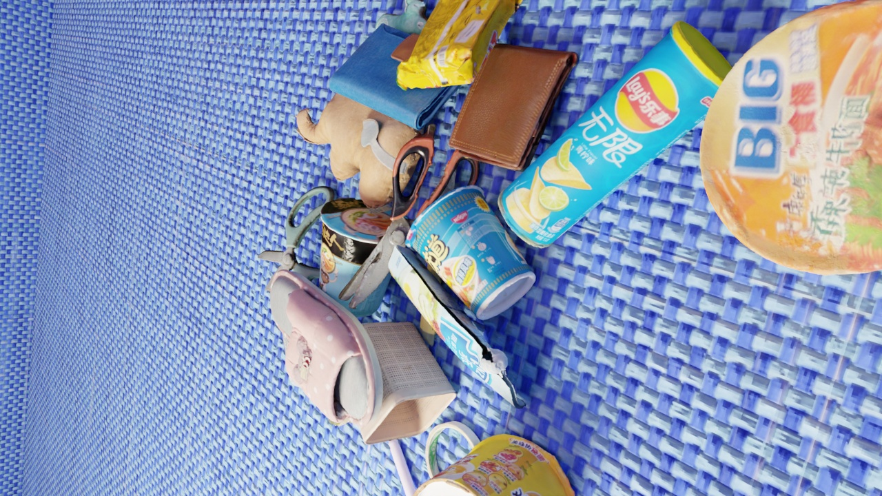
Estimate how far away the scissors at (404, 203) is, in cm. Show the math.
Edge pixels: (467, 155), (338, 296)
True span across the view: about 20.7 cm
Span in the image = sqrt((467 - 338)^2 + (296 - 155)^2) = 191 px
Focal length: about 630 px
Distance from the camera = focal length * true span / span in the image = 630 * 20.7 / 191 = 68.3 cm
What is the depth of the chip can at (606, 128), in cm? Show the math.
Edge pixels: (519, 236), (715, 47)
True span across the view: about 23.0 cm
Span in the image = sqrt((715 - 519)^2 + (236 - 47)^2) = 272 px
Distance from the camera = focal length * true span / span in the image = 630 * 23.0 / 272 = 53.3 cm
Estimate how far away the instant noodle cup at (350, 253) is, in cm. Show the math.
Edge pixels: (359, 199), (357, 317)
True span across the view: about 14.3 cm
Span in the image = sqrt((359 - 357)^2 + (317 - 199)^2) = 118 px
Distance from the camera = focal length * true span / span in the image = 630 * 14.3 / 118 = 76.3 cm
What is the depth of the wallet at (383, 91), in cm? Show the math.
Edge pixels: (356, 50), (431, 120)
True span across the view: about 11.5 cm
Span in the image = sqrt((431 - 356)^2 + (120 - 50)^2) = 103 px
Distance from the camera = focal length * true span / span in the image = 630 * 11.5 / 103 = 70.3 cm
